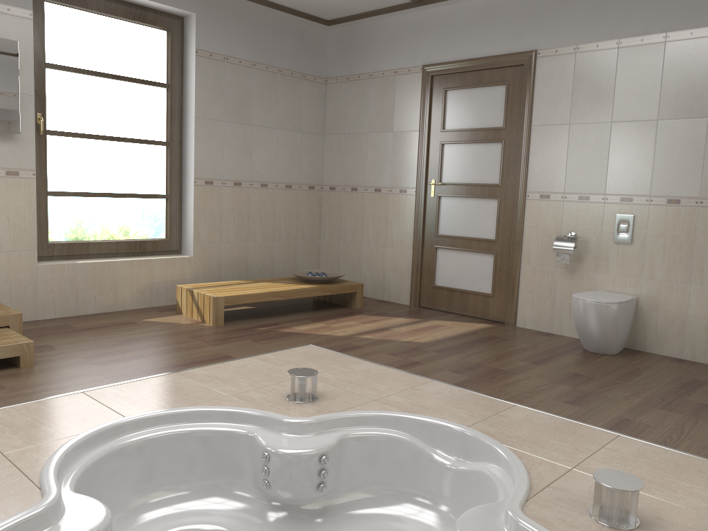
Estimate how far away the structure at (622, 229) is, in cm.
427.4
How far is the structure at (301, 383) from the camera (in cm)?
298.4
